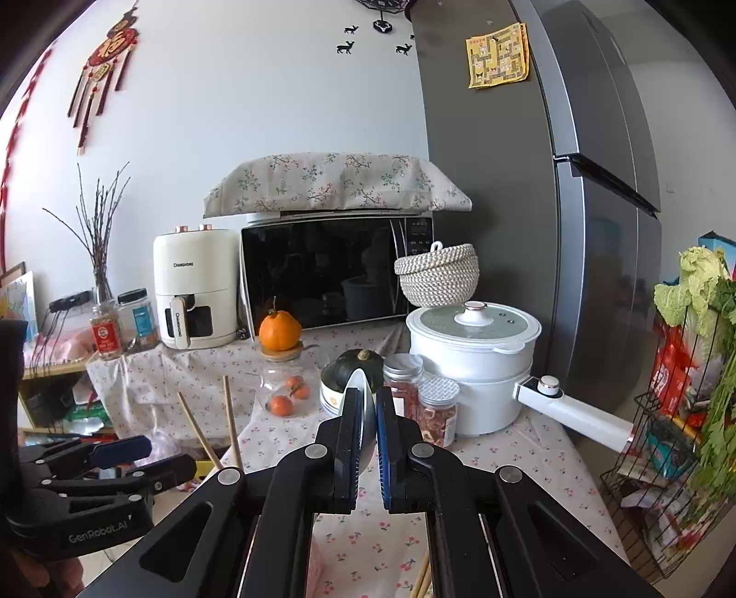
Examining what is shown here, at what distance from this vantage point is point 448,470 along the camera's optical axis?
71 millimetres

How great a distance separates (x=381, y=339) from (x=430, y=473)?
0.662 metres

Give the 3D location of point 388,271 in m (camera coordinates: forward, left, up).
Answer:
(0.660, -0.042, 0.123)

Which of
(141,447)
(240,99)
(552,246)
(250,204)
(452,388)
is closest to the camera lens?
(141,447)

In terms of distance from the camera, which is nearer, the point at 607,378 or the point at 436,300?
the point at 436,300

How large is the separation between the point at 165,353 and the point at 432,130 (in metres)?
1.089

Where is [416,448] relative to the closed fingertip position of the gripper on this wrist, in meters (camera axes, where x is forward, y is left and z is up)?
(-0.049, -0.013, -0.002)

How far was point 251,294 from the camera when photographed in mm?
566

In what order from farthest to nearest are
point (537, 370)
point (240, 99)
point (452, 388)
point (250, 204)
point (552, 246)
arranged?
point (240, 99) > point (537, 370) > point (552, 246) > point (250, 204) > point (452, 388)

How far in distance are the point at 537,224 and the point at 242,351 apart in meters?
0.756

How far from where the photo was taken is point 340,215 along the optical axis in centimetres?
58.1

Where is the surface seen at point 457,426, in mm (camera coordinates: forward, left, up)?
(417, -138, -163)

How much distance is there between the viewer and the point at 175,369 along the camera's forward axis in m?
0.573

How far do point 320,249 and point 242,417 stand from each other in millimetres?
462

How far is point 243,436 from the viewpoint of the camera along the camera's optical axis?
0.446m

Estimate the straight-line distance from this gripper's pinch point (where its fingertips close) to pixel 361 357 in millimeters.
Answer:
378

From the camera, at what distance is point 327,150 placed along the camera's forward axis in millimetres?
812

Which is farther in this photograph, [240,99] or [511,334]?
[240,99]

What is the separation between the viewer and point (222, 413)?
2.048 ft

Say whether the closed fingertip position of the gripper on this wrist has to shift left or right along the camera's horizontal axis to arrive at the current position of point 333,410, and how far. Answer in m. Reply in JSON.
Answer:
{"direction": "left", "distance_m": 0.065}

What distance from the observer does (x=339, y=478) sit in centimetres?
7.0

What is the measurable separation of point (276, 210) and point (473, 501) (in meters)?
0.564

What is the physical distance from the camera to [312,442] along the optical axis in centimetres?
44.3

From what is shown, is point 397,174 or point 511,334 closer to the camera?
point 511,334

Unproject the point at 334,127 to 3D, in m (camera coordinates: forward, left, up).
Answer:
(0.790, 0.122, 0.666)

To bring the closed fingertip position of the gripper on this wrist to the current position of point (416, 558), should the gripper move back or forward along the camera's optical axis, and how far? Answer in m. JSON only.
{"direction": "forward", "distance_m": 0.108}

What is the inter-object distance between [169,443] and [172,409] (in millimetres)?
92
